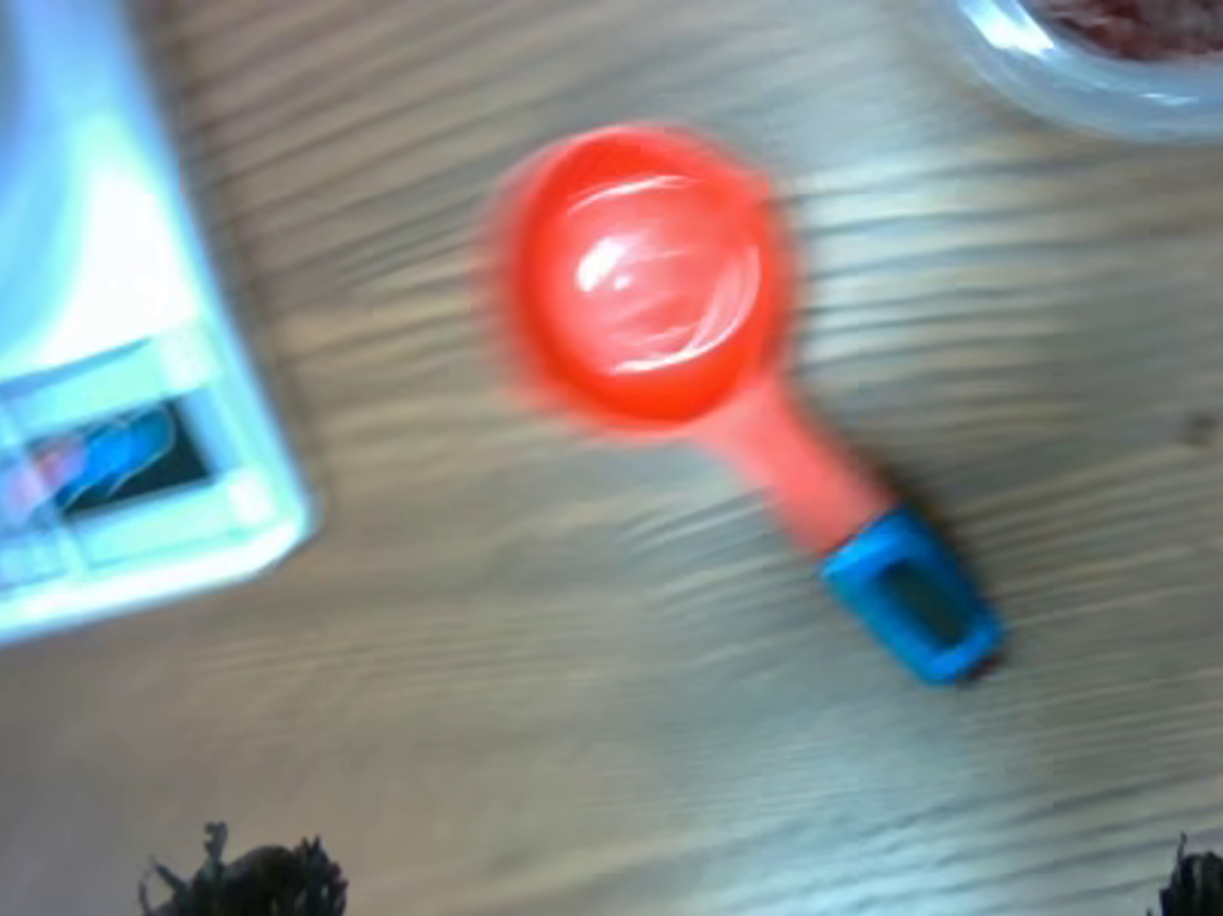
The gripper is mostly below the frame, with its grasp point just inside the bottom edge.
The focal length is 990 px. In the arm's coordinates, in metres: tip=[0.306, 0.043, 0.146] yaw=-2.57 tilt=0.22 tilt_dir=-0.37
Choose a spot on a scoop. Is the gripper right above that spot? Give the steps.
Scoop: pixel (644, 292)
Where the gripper would land: (833, 543)
Offset right in the picture: about -0.045 m
Offset up in the picture: about 0.056 m
Picture right, in the arm's axes = (cos(yaw), sin(yaw)) = (cos(-2.57), sin(-2.57)) = (-0.841, -0.541)
Picture up, in the arm's axes = (-sin(yaw), cos(yaw)) = (0.541, -0.841)
Move = offset right * picture right + offset up * picture up = -0.045 * (-0.841, -0.541) + 0.056 * (0.541, -0.841) = (0.068, -0.023) m
Goal = tip + move = (0.306, 0.043) + (0.068, -0.023) = (0.374, 0.020) m
Distance to move = sqrt(0.068^2 + (-0.023)^2) = 0.072 m
Lined up (within 0.02 m)? 0.072 >= 0.02, so no
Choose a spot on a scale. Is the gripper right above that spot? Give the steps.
Scale: pixel (44, 471)
Where the gripper would land: (833, 543)
Offset right in the picture: about -0.210 m
Offset up in the picture: about 0.009 m
Picture right, in the arm's axes = (cos(yaw), sin(yaw)) = (cos(-2.57), sin(-2.57)) = (-0.841, -0.541)
Picture up, in the arm's axes = (-sin(yaw), cos(yaw)) = (0.541, -0.841)
Move = offset right * picture right + offset up * picture up = -0.210 * (-0.841, -0.541) + 0.009 * (0.541, -0.841) = (0.181, 0.106) m
Goal = tip + move = (0.306, 0.043) + (0.181, 0.106) = (0.487, 0.149) m
Distance to move = sqrt(0.181^2 + 0.106^2) = 0.210 m
Lined up (within 0.02 m)? 0.210 >= 0.02, so no
